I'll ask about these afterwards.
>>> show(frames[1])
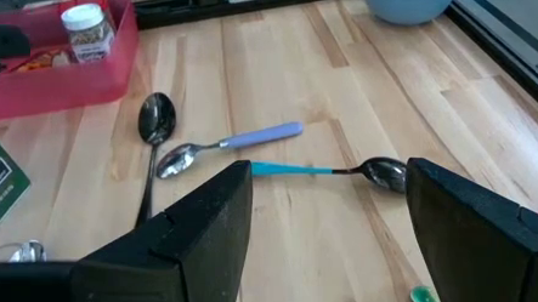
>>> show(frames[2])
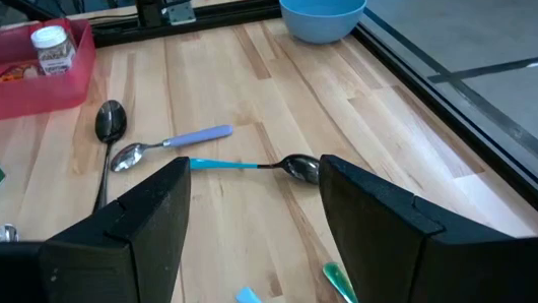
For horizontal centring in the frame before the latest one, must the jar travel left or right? right
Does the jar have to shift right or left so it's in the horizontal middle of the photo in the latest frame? right
